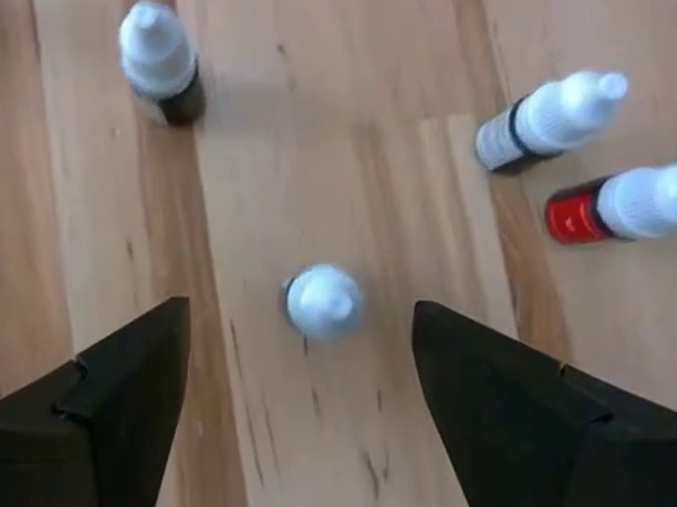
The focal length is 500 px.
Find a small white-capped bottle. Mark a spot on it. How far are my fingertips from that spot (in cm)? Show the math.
Where the fingertips would meet: at (312, 327), depth ≈ 11.0 cm
Small white-capped bottle: at (159, 60), depth ≈ 11.5 cm
Ahead = object depth - fingertip depth = 11.5 - 11.0 = 0.5 cm
Right of the fingertips ≈ -3.5 cm
Down from the fingertips ≈ -6.1 cm
Straight-line distance = √(ahead² + right² + down²) = √(0.5² + (-3.5)² + (-6.1)²) = 7.1 cm
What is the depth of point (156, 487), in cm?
8.6
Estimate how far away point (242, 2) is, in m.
0.160
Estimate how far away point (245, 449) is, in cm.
14.6
